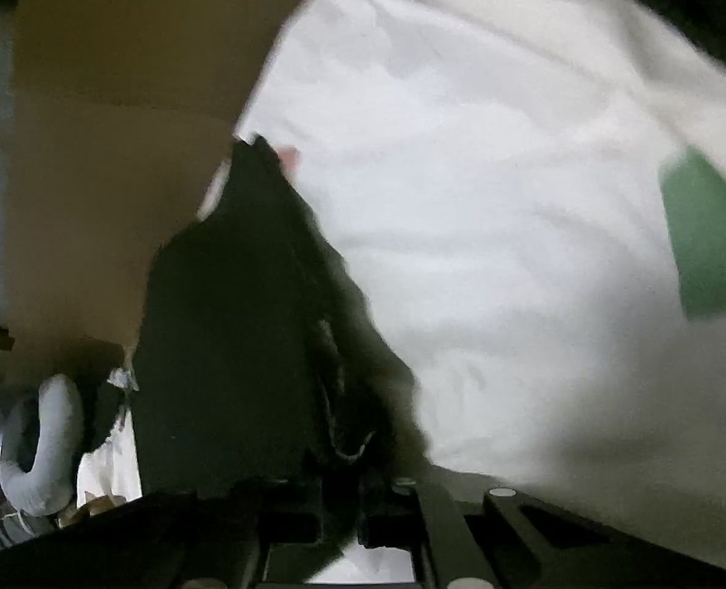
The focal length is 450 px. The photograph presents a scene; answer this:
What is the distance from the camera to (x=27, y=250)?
0.435 m

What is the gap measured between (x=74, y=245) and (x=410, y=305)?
1.511ft

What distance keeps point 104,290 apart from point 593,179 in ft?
1.999

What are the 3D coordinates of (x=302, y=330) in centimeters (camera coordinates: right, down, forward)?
(-2.3, 1.3, 17.1)

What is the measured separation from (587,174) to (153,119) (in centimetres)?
34.6

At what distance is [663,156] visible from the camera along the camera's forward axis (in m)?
0.087

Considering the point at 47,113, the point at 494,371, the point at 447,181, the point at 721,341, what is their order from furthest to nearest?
the point at 47,113, the point at 447,181, the point at 494,371, the point at 721,341

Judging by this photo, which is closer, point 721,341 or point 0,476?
point 721,341

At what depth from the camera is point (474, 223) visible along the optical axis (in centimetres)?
14.3

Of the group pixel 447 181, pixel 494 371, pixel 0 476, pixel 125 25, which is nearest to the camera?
pixel 494 371

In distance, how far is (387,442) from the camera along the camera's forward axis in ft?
0.487

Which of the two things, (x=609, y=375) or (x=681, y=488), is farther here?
(x=609, y=375)

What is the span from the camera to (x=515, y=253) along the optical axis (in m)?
0.129

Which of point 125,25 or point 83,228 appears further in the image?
point 83,228

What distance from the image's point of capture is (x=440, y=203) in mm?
157

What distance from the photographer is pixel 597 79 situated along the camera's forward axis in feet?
0.333

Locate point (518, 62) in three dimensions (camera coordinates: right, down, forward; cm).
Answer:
(4.8, -7.2, 12.0)

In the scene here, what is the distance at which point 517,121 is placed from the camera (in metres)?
0.127

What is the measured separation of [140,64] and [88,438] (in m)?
0.597

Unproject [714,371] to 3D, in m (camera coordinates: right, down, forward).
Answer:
(0.077, 0.014, 0.076)

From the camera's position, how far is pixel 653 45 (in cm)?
9.2

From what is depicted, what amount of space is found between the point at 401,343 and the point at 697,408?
4.15 inches

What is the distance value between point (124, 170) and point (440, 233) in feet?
1.148
